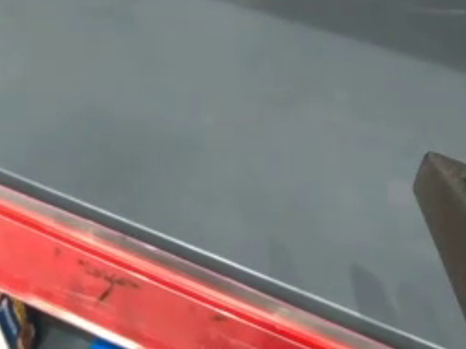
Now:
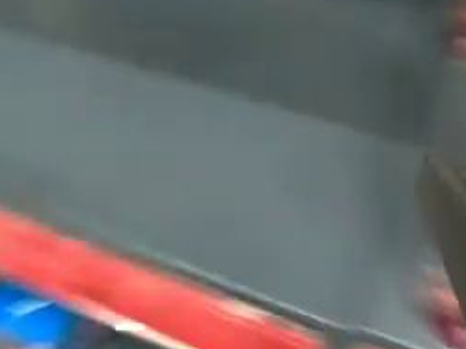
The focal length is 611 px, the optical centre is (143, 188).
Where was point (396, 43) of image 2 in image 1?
out of view
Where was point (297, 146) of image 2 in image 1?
out of view
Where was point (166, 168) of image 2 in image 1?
out of view
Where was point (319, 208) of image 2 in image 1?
out of view
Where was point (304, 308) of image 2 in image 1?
out of view
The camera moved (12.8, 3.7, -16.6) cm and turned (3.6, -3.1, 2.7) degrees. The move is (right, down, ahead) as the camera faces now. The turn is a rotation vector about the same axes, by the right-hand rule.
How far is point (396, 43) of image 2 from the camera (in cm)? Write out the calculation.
Match in image 1: out of view, so can't triangulate
Estimated depth ≈ 41.1 cm
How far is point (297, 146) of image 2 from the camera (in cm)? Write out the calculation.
Match in image 1: out of view, so can't triangulate
Estimated depth ≈ 36.4 cm
